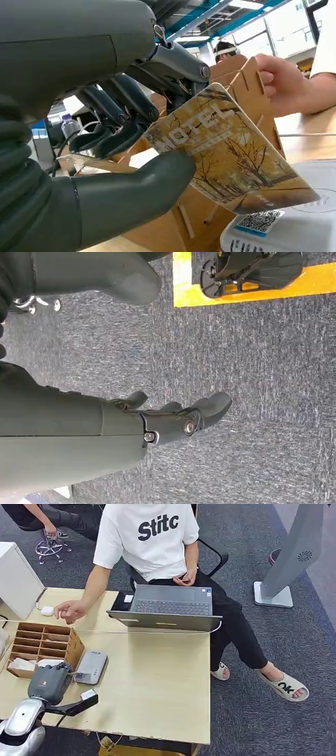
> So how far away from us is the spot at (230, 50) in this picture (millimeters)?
~1983 mm
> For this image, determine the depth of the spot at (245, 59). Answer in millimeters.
~253 mm
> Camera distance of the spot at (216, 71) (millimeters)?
~275 mm
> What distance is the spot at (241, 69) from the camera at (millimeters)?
~233 mm
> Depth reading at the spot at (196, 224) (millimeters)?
~161 mm
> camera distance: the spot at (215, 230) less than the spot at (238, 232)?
No
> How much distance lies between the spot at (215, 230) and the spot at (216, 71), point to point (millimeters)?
~182 mm
